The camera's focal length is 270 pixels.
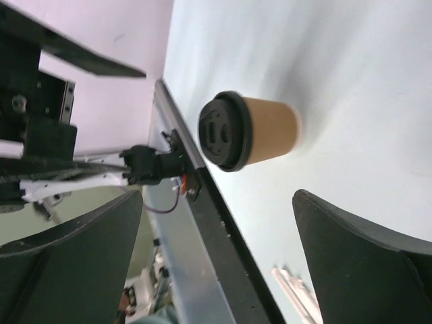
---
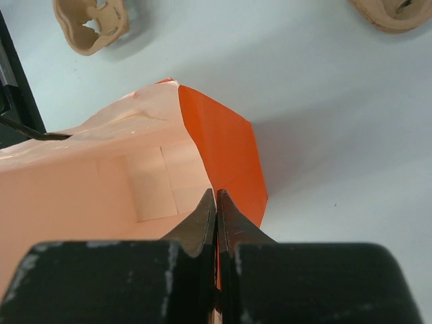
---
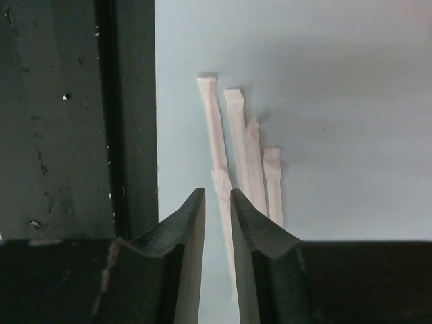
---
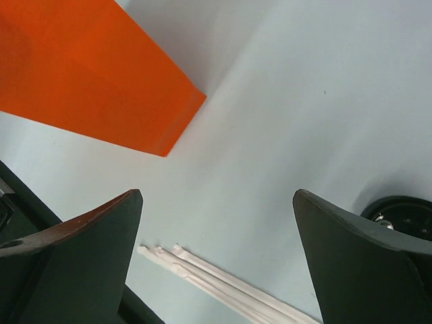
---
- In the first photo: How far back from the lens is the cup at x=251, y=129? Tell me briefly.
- Roughly 26 centimeters from the viewpoint.
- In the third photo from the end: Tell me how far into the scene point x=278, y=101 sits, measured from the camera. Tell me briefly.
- Roughly 36 centimeters from the viewpoint.
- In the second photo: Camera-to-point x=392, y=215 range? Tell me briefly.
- Roughly 33 centimeters.
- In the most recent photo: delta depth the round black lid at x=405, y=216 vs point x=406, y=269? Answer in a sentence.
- I'd say 21 centimeters.
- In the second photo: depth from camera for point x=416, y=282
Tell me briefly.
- Looks like 33 centimeters.
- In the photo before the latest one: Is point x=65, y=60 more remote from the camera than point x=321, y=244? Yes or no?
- yes
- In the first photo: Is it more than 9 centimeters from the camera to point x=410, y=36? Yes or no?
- yes
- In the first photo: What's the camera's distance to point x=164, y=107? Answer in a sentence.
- Point x=164, y=107 sits about 75 centimeters away.
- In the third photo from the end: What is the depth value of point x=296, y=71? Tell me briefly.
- Estimated at 35 centimeters.
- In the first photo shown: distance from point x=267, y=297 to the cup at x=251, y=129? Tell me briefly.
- Approximately 30 centimeters.
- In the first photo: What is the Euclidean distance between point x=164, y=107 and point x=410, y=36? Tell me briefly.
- Estimated: 63 centimeters.
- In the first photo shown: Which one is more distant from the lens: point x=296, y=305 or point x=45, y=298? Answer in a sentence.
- Point x=296, y=305 is further.
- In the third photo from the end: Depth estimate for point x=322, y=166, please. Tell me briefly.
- Somewhere near 35 centimeters.
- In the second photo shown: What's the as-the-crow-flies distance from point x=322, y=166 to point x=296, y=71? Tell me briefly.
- About 13 centimeters.
